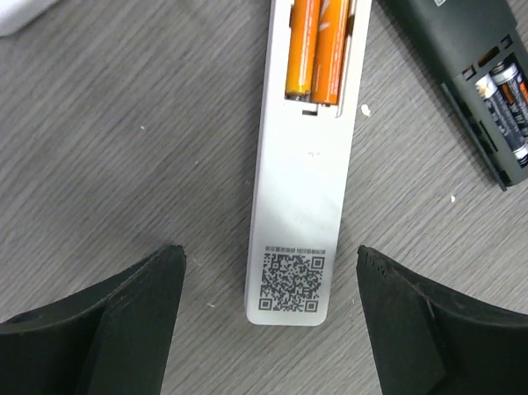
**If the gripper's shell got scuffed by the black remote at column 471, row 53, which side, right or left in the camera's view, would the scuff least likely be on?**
Left.

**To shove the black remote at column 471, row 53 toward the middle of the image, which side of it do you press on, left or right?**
Right.

